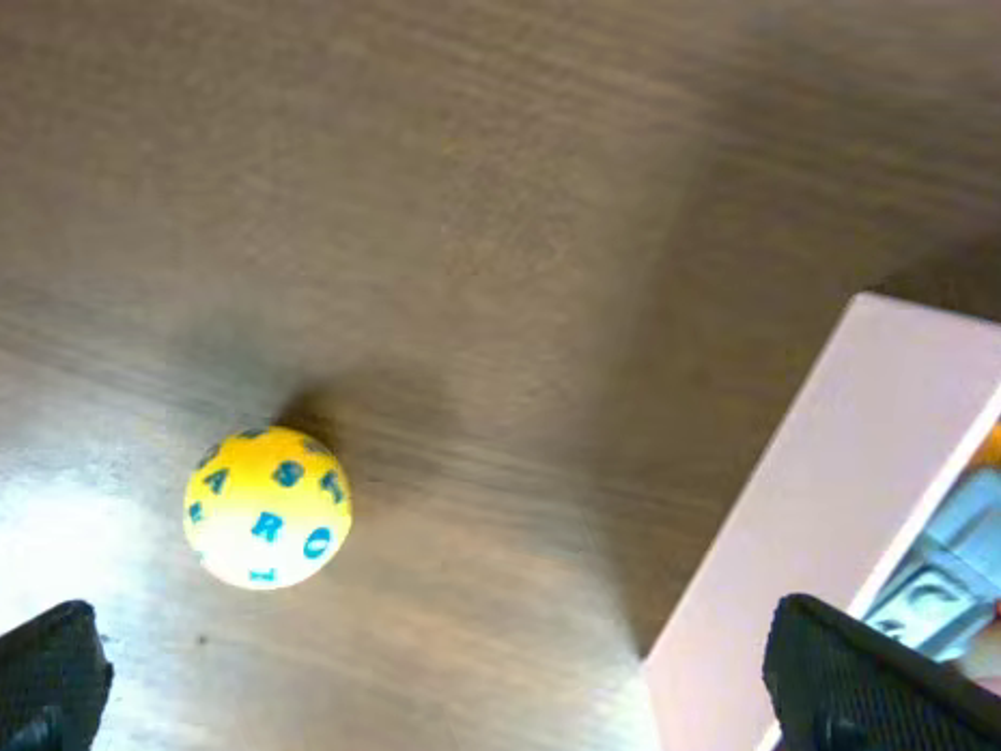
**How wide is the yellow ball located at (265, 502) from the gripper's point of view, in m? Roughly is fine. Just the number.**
0.06

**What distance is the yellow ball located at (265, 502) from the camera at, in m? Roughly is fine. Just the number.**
0.26

